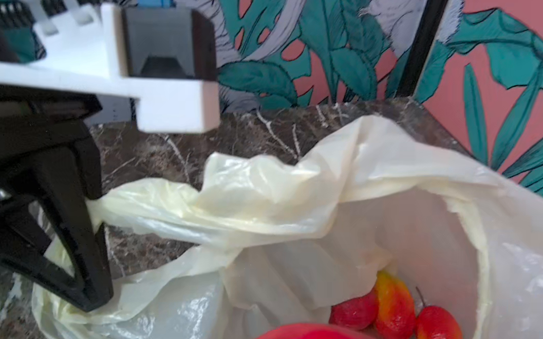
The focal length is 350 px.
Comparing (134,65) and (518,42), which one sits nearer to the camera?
(134,65)

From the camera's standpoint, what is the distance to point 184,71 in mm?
148

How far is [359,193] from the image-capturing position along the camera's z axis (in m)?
0.156

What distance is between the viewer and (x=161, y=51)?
0.147 m

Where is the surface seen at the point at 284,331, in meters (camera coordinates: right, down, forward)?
(0.003, 0.036, 0.080)

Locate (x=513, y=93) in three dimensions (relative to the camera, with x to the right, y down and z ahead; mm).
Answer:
(414, -120, 554)

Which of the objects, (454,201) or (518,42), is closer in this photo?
(454,201)

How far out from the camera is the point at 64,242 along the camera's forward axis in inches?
6.81

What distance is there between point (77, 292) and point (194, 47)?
126 mm

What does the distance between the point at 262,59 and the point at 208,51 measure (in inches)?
20.23

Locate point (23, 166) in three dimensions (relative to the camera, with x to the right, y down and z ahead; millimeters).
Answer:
(-102, 0, 160)

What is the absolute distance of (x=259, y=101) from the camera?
704 millimetres

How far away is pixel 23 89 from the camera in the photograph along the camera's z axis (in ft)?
0.540

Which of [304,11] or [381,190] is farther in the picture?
[304,11]

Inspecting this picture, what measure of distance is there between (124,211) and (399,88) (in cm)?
75.1

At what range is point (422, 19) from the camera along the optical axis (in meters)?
0.701

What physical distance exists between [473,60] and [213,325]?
0.657m

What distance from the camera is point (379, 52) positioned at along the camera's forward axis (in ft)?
2.369

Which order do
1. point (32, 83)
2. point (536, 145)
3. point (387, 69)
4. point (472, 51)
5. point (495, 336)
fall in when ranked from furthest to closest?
point (387, 69), point (472, 51), point (536, 145), point (495, 336), point (32, 83)

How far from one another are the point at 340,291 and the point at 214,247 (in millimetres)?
221

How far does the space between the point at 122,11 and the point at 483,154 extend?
661 millimetres

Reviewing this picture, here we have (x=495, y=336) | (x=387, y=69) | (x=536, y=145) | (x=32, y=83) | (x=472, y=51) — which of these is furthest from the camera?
(x=387, y=69)

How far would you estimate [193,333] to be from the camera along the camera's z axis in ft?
0.604
